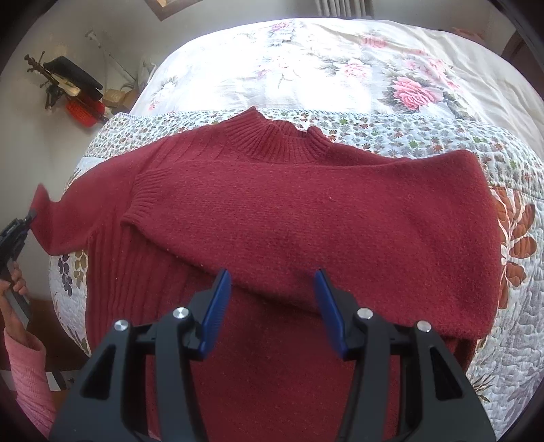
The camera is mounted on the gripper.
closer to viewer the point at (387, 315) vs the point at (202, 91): the point at (387, 315)
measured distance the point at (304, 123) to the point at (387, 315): 293 millimetres
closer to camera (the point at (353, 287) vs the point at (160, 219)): the point at (353, 287)
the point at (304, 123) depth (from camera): 304 millimetres
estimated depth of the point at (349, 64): 466 millimetres
